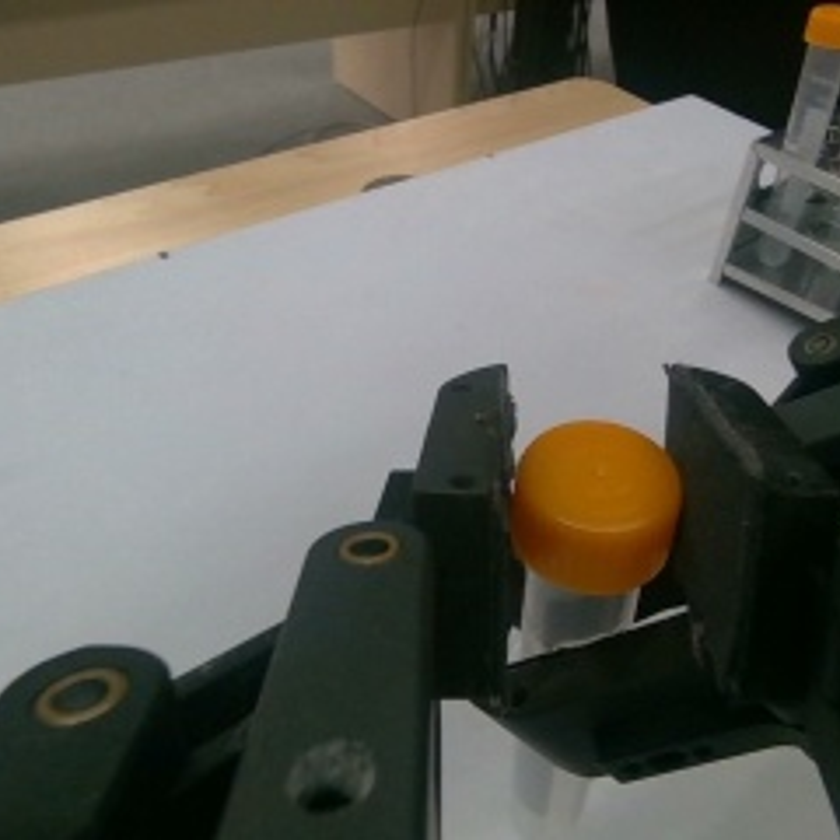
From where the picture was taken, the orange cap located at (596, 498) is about 3 in away.
